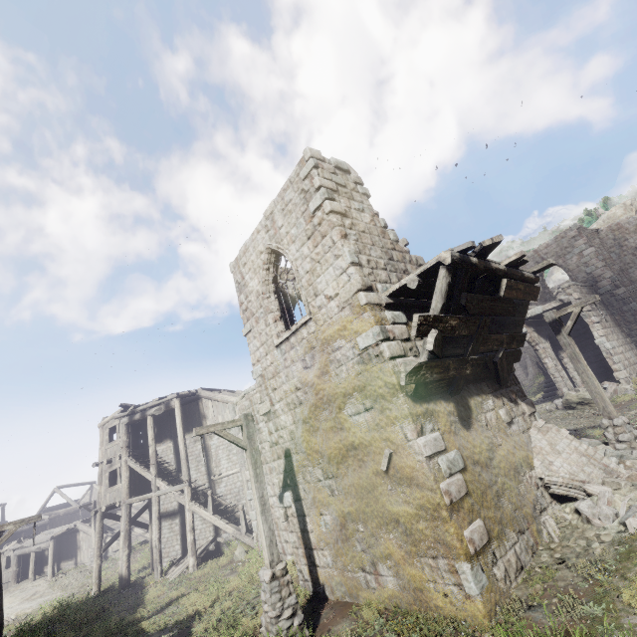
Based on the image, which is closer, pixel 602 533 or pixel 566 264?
pixel 602 533

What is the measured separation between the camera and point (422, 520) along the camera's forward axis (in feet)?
20.4

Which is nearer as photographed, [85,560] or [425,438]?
[425,438]

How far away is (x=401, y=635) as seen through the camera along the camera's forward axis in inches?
229

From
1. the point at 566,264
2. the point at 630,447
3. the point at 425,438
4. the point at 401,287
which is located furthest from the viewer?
the point at 566,264

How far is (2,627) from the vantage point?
13609mm

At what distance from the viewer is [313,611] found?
809 cm

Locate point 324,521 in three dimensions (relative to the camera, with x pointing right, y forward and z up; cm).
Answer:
(17, 848, -539)

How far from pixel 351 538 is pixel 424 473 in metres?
3.05

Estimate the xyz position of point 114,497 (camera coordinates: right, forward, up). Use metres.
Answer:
(-13.08, 20.47, -11.48)

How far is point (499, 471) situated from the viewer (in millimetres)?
7359

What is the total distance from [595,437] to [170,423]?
24.1m

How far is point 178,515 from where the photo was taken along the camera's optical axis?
68.0ft

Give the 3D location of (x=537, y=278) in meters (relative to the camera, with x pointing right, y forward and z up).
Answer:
(6.57, 9.53, 1.21)

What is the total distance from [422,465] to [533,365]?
187 ft

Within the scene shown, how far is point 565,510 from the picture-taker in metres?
7.86

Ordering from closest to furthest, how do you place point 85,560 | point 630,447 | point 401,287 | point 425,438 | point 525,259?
point 425,438
point 401,287
point 525,259
point 630,447
point 85,560

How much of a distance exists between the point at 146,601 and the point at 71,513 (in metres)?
35.1

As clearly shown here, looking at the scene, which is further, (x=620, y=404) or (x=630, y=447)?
(x=620, y=404)

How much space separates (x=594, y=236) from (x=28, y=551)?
2047 inches

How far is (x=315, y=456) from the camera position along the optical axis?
8820mm

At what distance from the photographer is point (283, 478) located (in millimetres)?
10078

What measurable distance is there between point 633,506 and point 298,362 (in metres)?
8.14
